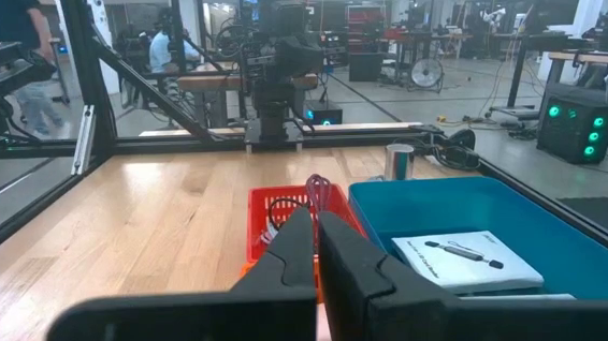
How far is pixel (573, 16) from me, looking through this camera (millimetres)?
3596 mm

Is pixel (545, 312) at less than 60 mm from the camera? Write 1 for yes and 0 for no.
1

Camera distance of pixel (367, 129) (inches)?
32.4 in

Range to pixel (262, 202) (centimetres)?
43.4 cm

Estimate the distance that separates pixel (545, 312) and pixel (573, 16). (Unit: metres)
4.732 m

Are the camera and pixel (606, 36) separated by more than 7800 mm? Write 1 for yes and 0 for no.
0

